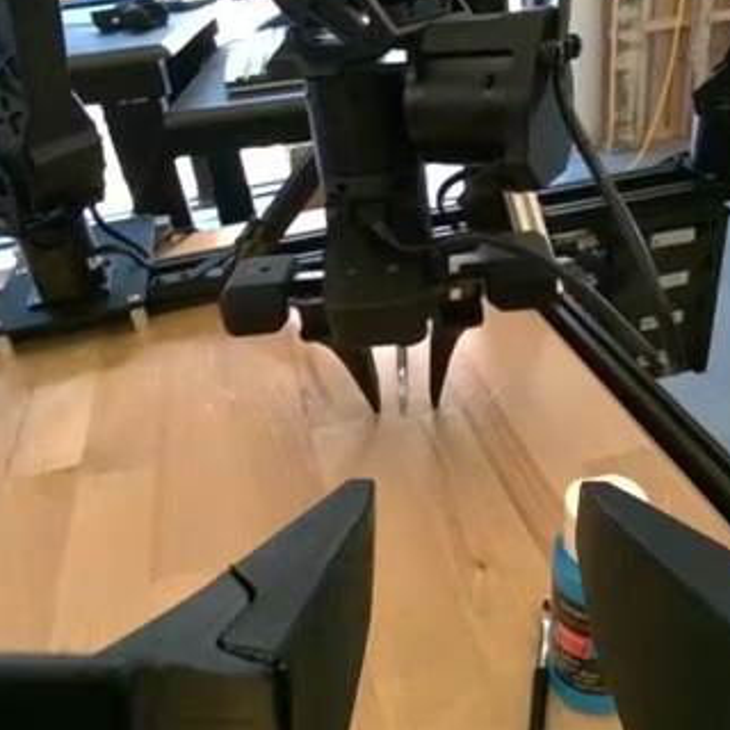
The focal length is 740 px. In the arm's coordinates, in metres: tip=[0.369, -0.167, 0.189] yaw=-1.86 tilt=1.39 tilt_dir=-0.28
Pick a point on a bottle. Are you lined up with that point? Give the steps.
Bottle: pixel (578, 683)
Where the gripper would land if lowered vertically: below the image
Offset right in the image ≈ 0.043 m
Offset up in the image ≈ 0.100 m
Image right, in the arm's axes = (cos(yaw), sin(yaw)) = (cos(-1.86), sin(-1.86)) = (-0.285, -0.958)
Image up, in the arm's axes = (-sin(yaw), cos(yaw)) = (0.958, -0.285)
Move = offset right · image right + offset up · image up = 0.043 · (-0.285, -0.958) + 0.100 · (0.958, -0.285) = (0.084, -0.070) m
Goal = tip + move = (0.369, -0.167) + (0.084, -0.070) = (0.453, -0.237) m
Distance to move = √(0.084² + (-0.070)²) = 0.109 m
Lined up (within 0.02 m)? 0.109 ≥ 0.02, so no
